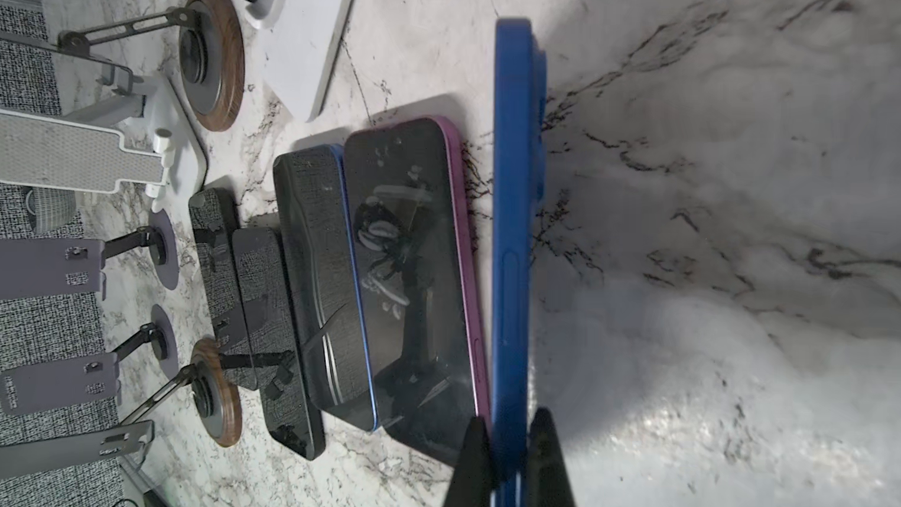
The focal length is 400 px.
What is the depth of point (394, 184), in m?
0.174
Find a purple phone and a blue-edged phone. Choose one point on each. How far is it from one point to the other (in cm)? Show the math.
Purple phone: pixel (405, 158), depth ≈ 16.8 cm
Blue-edged phone: pixel (515, 179), depth ≈ 7.6 cm
Gap across the image ≈ 4.5 cm
Depth gap = 16.8 − 7.6 = 9.2 cm
Straight-line distance = √(gap across the image² + depth gap²) = √(4.5² + 9.2²) = 10.2 cm
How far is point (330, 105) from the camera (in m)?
0.213
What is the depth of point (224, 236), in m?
0.292
